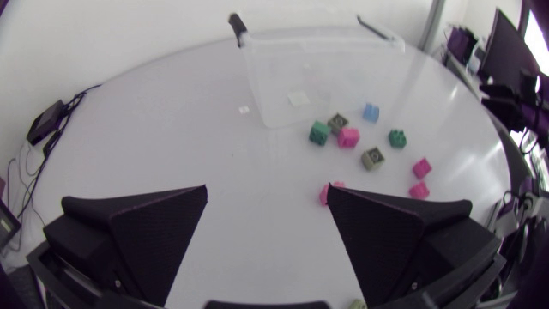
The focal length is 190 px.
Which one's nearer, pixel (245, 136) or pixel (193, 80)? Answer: pixel (245, 136)
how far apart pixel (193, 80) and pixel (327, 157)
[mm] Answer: My estimate is 376 mm.
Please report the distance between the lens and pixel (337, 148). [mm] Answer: Its depth is about 331 mm.
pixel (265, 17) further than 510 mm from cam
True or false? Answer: false
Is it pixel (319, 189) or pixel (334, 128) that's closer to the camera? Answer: Pixel (319, 189) is nearer the lens.
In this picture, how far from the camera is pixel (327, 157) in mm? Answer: That's 321 mm.
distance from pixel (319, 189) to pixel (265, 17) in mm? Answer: Approximately 330 mm.
